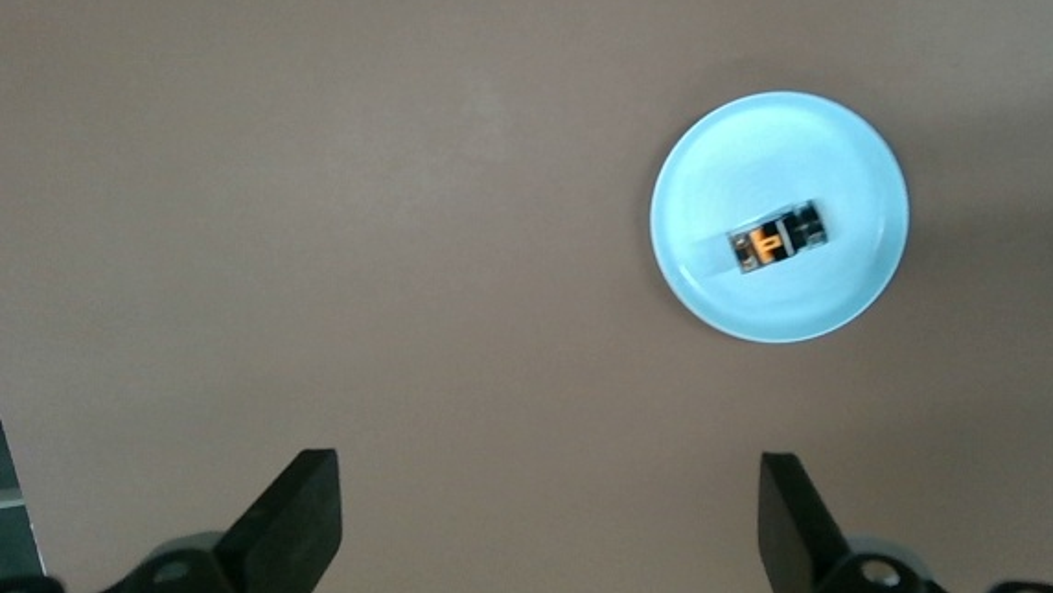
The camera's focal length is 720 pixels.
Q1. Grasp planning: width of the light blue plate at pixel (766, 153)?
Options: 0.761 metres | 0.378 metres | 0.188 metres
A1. 0.188 metres

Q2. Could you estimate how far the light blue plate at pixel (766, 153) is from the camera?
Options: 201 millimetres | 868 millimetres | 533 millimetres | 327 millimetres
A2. 533 millimetres

